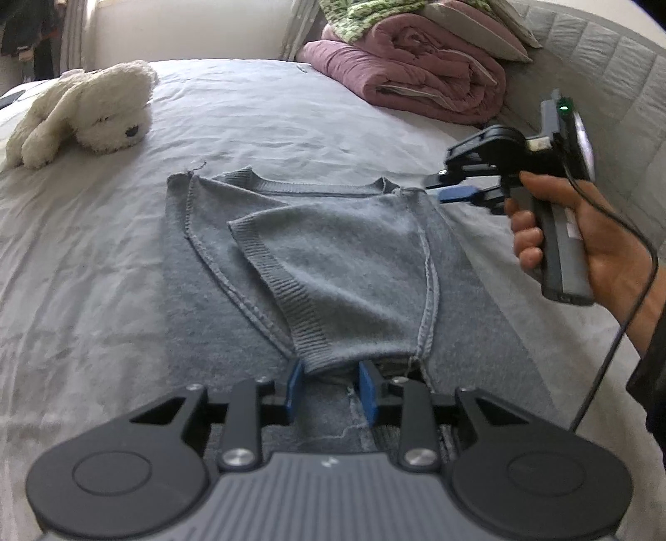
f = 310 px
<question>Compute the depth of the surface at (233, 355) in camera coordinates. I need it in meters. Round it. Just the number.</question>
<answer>0.16</answer>
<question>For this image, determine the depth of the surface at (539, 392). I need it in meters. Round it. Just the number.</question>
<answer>0.18</answer>
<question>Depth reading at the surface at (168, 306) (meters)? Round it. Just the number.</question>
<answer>0.17</answer>
